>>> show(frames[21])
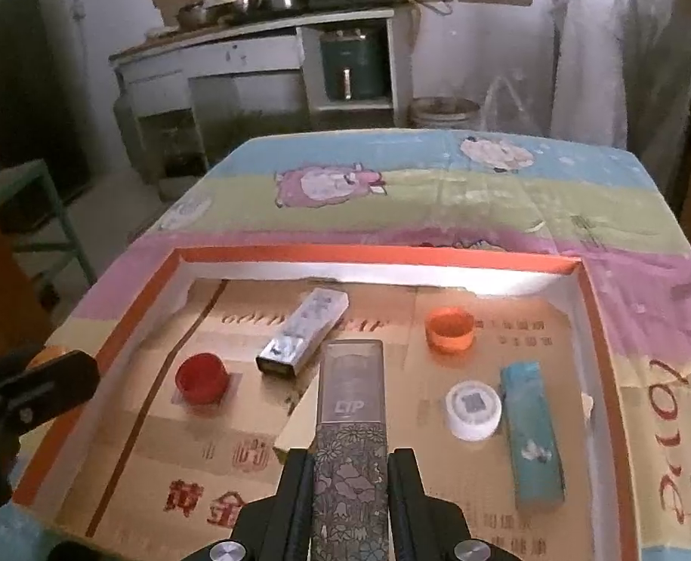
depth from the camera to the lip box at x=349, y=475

about 111 mm

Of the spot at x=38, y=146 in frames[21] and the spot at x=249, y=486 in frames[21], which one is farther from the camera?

the spot at x=38, y=146 in frames[21]

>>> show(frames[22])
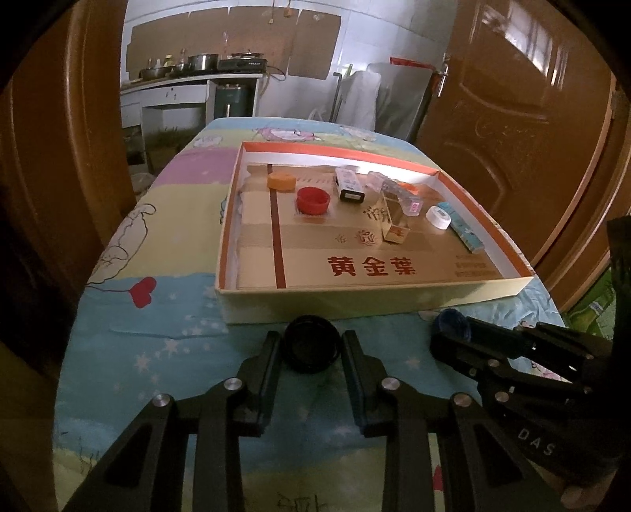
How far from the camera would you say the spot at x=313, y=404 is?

about 114 mm

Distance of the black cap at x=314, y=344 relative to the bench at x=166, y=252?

about 130 mm

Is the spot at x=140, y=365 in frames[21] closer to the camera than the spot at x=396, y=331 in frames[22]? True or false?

false

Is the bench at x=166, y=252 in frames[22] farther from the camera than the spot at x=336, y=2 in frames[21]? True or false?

false

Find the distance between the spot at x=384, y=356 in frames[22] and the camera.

about 139 mm

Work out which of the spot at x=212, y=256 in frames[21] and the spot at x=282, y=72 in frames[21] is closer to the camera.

the spot at x=212, y=256 in frames[21]

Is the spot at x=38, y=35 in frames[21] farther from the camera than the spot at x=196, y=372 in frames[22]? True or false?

true

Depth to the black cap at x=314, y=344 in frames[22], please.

about 123 mm

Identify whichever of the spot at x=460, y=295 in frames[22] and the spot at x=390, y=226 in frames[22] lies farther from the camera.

the spot at x=390, y=226 in frames[22]

